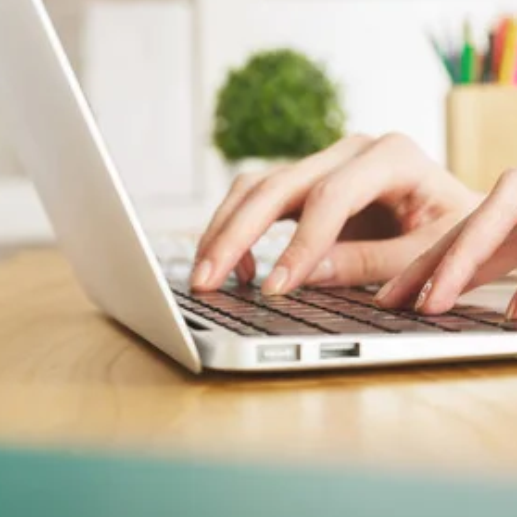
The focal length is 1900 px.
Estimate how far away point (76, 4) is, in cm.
183.3
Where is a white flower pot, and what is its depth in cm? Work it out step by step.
Position in the image: (256, 165)
Edge pixels: (228, 171), (291, 160)
Span in pixels = √((291 − 228)² + (171 − 160)²) = 64 px
Real span ≈ 5.3 cm
Distance = focal length × real span / span in pixels = 1900 × 5.3 / 64 = 157.3 cm
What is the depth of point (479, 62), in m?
1.439
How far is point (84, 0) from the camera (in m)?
1.828
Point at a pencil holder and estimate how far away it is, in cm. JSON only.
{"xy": [491, 132], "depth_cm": 133.0}
